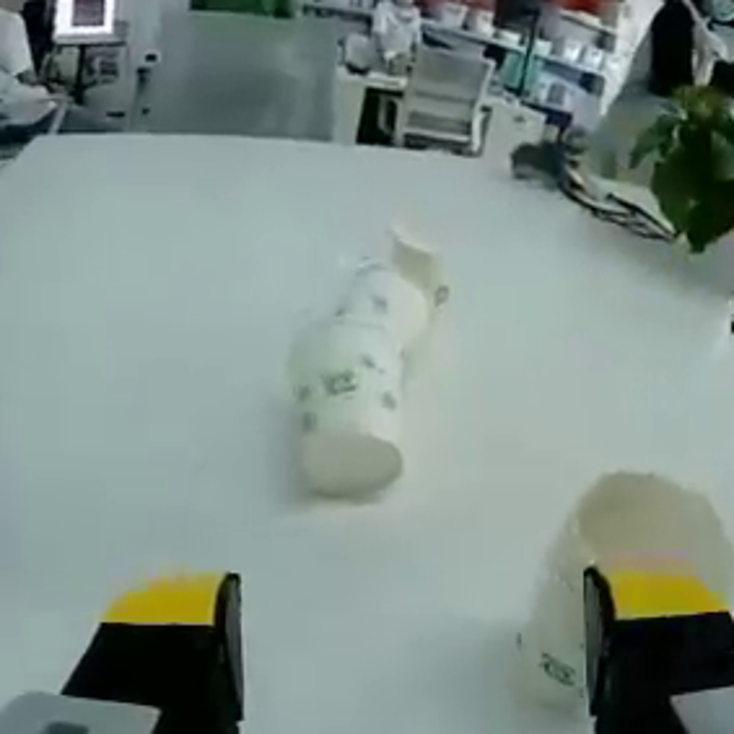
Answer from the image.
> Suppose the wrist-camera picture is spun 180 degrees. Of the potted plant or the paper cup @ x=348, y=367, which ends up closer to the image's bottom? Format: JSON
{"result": "the potted plant"}
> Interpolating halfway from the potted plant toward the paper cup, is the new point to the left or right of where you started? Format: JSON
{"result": "left"}
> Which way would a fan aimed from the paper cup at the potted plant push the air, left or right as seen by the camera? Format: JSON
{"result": "right"}
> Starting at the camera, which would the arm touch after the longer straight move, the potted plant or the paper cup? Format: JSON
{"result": "the potted plant"}
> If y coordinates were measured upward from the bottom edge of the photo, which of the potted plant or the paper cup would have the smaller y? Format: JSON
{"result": "the paper cup"}
